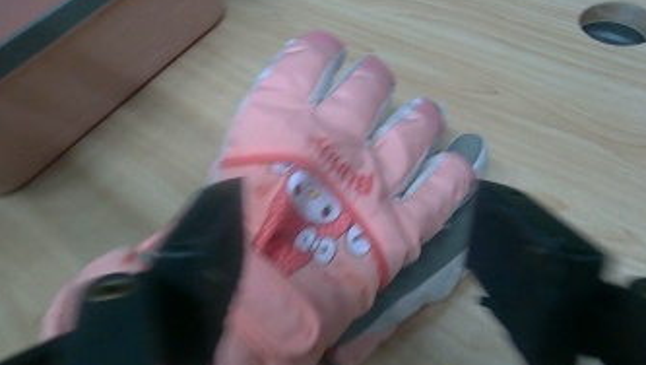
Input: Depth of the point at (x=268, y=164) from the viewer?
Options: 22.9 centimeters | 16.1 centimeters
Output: 16.1 centimeters
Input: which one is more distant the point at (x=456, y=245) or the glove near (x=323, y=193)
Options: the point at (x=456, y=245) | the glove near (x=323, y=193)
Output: the point at (x=456, y=245)
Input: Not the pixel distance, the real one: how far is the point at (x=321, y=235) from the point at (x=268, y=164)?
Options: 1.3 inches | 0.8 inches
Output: 1.3 inches
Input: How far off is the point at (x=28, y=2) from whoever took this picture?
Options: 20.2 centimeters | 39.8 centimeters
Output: 39.8 centimeters
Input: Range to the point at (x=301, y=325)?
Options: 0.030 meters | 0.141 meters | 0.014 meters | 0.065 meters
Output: 0.141 meters
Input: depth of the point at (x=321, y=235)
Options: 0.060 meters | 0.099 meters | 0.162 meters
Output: 0.162 meters
